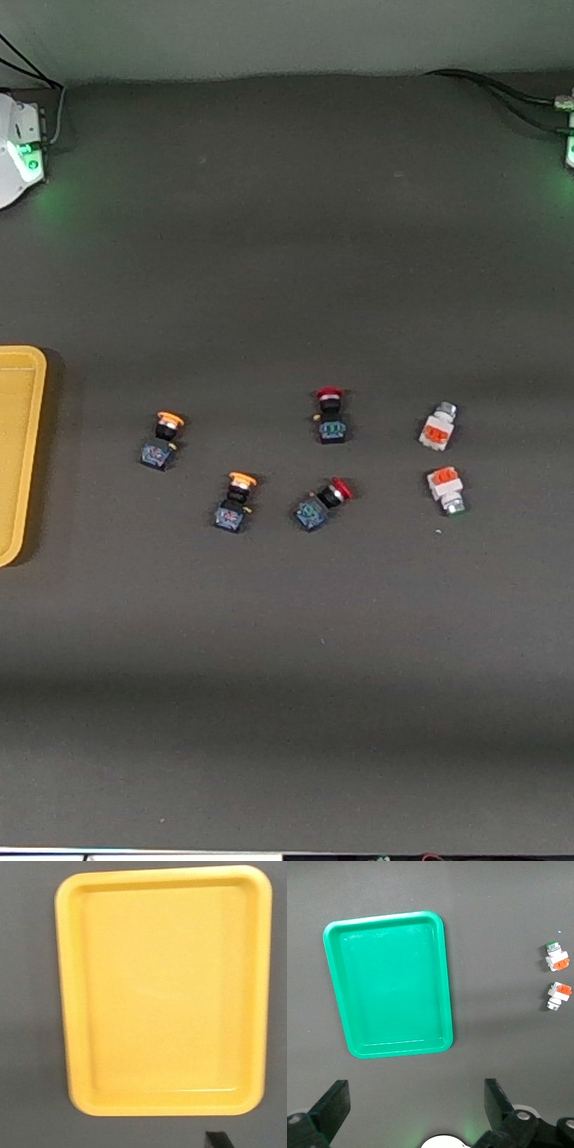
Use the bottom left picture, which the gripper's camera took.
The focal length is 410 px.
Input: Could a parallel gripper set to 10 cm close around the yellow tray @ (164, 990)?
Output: No
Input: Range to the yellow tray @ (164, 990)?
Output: Around 56.2 cm
